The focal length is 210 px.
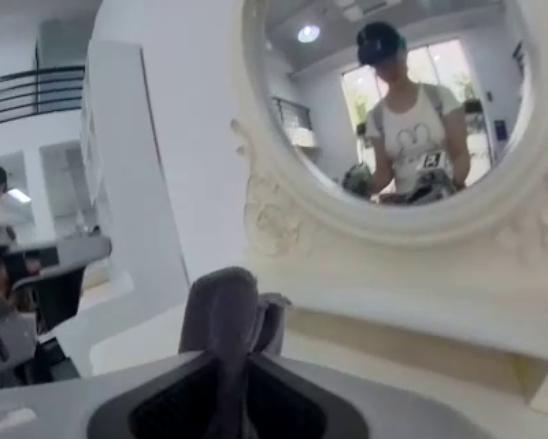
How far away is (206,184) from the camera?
633 mm

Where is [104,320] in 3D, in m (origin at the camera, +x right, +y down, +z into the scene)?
(-0.653, 0.385, 0.576)

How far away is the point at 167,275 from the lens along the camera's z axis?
805 mm

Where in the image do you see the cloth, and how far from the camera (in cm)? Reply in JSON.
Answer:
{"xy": [225, 307], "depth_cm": 10.6}

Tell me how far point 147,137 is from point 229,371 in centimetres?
97.9

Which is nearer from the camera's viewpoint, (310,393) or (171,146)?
(310,393)

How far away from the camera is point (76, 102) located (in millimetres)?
2035

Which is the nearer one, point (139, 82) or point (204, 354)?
point (204, 354)

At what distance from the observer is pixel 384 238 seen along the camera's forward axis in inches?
11.71

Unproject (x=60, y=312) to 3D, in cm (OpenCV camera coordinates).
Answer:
(-22.6, 9.4, 13.5)

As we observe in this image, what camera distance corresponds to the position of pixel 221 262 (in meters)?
0.66

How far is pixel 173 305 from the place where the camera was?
31.75 inches

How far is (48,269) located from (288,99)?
0.46m

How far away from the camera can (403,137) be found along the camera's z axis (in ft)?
0.99

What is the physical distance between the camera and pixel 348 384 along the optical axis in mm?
65

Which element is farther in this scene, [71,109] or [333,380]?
[71,109]

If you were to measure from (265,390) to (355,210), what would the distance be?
0.29m

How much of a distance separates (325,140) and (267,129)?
4.28 inches
